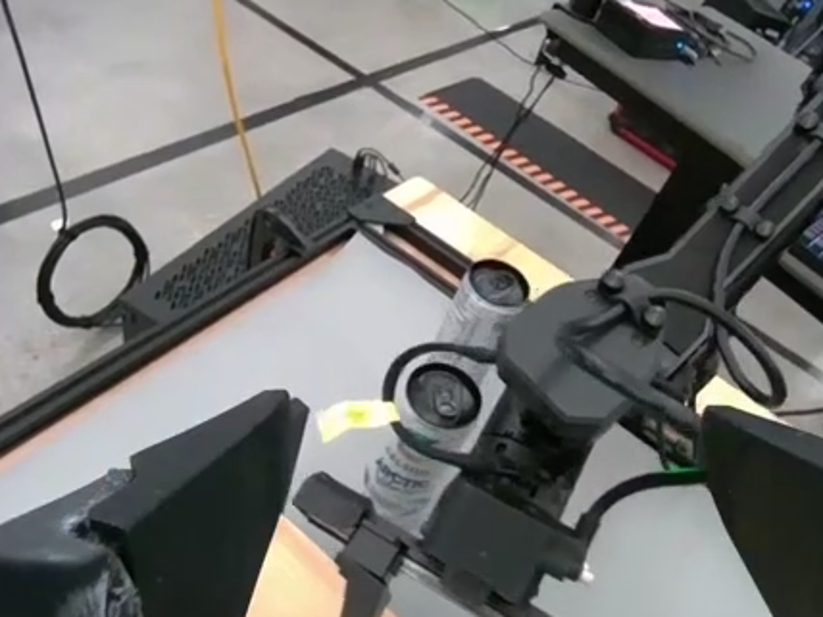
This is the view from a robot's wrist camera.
Question: does the can near (441, 398) fall within 80 cm of gripper tips
Answer: yes

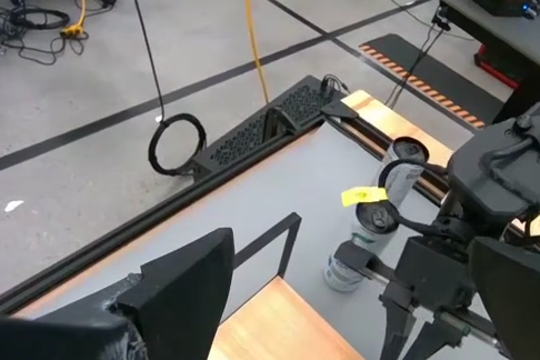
Question: does the can near (375, 227) fall within 10 cm of gripper tips
Answer: no

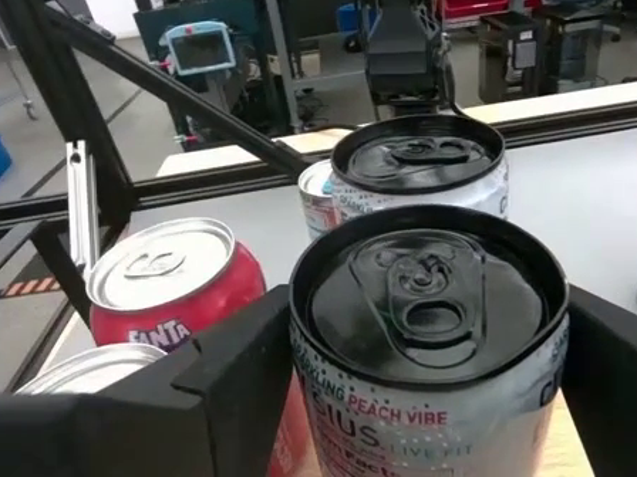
Question: does the silver-grey can near (320, 213) fall within 35 cm of gripper tips
Answer: yes

